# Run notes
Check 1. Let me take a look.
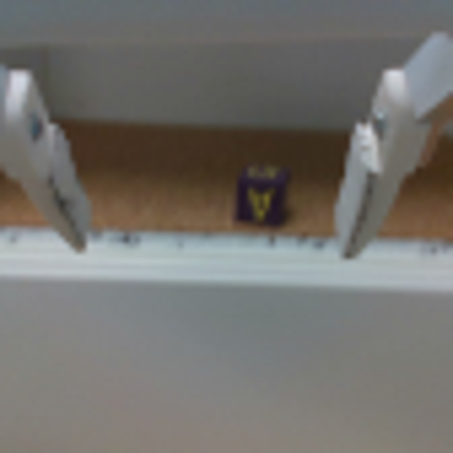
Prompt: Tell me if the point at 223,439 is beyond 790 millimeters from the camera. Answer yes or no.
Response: No

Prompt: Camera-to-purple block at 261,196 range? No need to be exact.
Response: The distance from the camera to the purple block at 261,196 comes out to 411 millimeters.

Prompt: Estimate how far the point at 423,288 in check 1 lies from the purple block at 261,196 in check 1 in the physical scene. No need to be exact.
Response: Between the purple block at 261,196 in check 1 and the point at 423,288 in check 1, the distance is 129 millimeters.

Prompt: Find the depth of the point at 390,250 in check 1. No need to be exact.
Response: Along the camera's viewing axis, the point at 390,250 in check 1 is 397 millimeters out.

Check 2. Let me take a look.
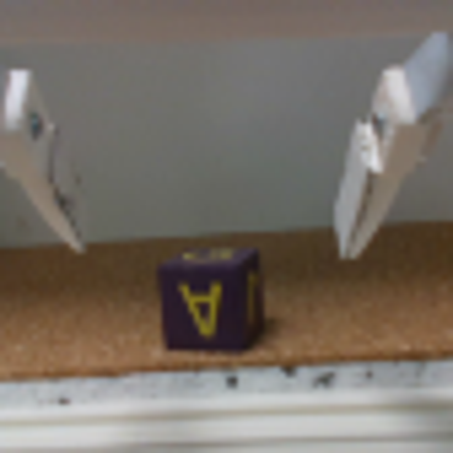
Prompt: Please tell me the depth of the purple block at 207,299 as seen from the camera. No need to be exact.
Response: Seen from the camera, the purple block at 207,299 lies at a depth of 222 millimeters.

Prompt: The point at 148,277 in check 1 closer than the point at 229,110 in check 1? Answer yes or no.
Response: Yes

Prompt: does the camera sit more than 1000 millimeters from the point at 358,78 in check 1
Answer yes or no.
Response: No

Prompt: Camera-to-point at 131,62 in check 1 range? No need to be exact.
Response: Along the camera's viewing axis, the point at 131,62 in check 1 is 653 millimeters out.

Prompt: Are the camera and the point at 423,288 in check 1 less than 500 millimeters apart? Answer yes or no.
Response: Yes

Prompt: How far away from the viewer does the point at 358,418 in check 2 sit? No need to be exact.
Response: The camera sees the point at 358,418 in check 2 at a depth of 192 millimeters.

